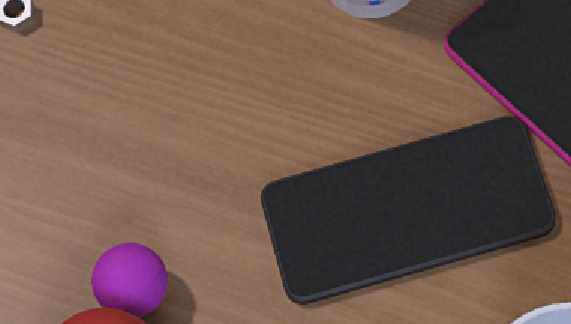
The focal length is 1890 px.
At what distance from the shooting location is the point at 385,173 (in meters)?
1.024

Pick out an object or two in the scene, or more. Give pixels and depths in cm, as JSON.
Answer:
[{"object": "nut", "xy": [11, 5], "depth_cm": 110.1}]

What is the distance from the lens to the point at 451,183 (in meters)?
1.017

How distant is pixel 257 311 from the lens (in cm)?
100.9

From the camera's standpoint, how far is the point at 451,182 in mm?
1018

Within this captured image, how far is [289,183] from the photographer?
3.375ft

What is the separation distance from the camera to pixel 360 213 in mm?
1016
